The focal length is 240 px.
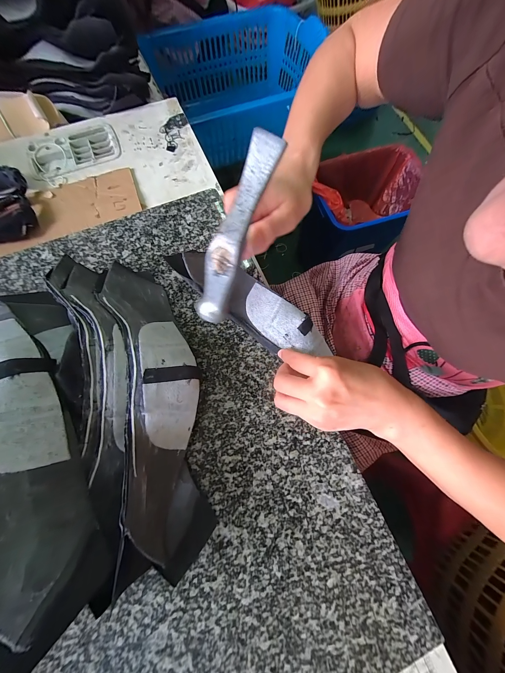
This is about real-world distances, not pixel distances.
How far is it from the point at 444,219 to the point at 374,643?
411mm

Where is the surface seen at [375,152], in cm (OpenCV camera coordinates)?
(46.8, -69.7, 89.2)

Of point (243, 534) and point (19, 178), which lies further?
point (19, 178)

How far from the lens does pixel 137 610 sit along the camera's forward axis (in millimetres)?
231

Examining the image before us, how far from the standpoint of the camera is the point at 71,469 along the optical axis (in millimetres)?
190

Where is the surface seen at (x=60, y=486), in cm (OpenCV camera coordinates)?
(-14.9, 11.6, 18.2)

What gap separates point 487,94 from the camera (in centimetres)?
17.3

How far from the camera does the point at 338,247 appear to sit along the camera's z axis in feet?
2.972

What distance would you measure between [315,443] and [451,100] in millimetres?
344

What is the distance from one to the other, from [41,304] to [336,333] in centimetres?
45.0

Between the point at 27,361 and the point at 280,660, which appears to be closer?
the point at 27,361

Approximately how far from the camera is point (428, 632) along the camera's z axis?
23.1 centimetres

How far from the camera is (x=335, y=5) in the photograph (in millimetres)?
1107

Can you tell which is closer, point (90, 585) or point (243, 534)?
point (90, 585)

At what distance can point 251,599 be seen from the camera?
0.235m

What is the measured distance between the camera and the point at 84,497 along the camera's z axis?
0.621 feet

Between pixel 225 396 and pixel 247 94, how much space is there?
3.767 ft

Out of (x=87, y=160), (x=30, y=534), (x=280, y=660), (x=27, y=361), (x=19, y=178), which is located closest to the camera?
(x=30, y=534)

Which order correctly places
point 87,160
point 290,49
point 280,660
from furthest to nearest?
point 290,49 → point 87,160 → point 280,660

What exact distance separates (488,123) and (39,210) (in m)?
0.541

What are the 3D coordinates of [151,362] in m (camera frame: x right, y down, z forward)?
(-0.098, 0.025, 0.229)

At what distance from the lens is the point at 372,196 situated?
1.024 m

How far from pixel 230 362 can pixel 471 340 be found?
0.250 metres
